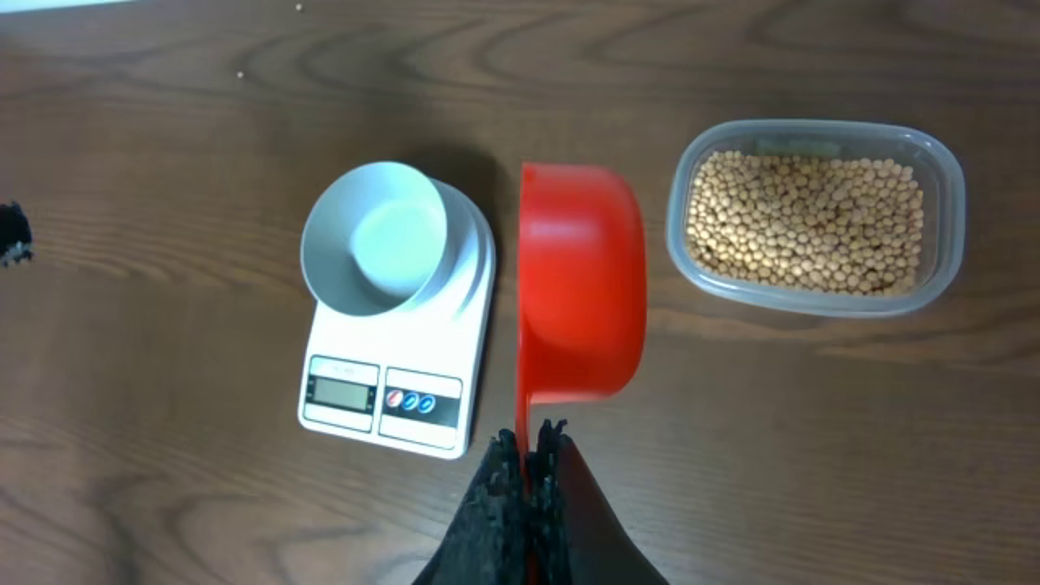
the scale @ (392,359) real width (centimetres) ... 12.9
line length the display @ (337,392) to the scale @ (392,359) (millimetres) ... 58
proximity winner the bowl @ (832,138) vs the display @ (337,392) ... bowl
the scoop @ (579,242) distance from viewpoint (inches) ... 3.9
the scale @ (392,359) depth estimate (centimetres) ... 42.5
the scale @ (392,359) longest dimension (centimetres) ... 21.7
